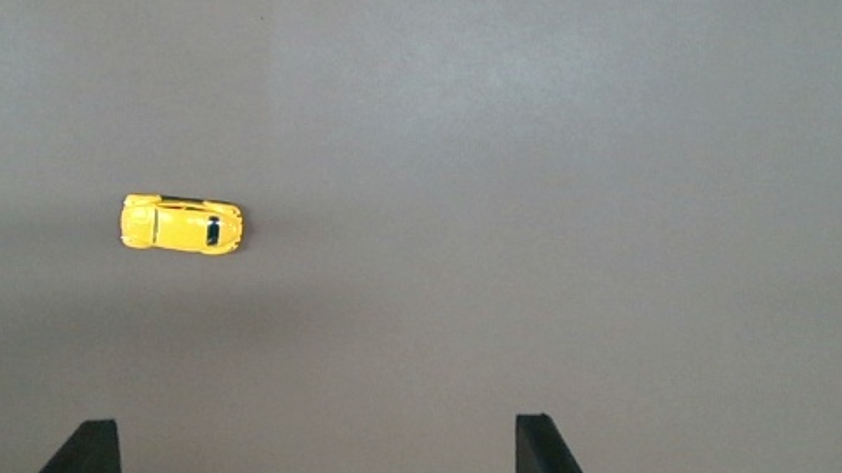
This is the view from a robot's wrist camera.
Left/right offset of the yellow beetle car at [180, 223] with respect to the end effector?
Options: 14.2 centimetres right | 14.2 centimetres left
14.2 centimetres left
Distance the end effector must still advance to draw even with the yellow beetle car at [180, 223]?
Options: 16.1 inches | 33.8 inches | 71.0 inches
16.1 inches
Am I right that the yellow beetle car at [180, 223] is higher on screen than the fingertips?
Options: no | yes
yes
